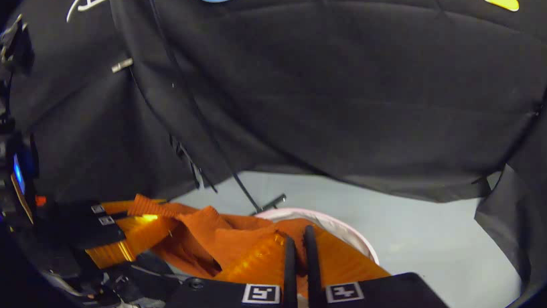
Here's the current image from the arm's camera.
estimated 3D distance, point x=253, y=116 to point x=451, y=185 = 105 cm.
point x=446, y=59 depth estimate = 41 cm.
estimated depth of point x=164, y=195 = 135 cm.
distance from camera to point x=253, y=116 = 89 cm.
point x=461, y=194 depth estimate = 80 cm.
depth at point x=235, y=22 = 57 cm.
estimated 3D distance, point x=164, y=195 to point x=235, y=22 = 129 cm.
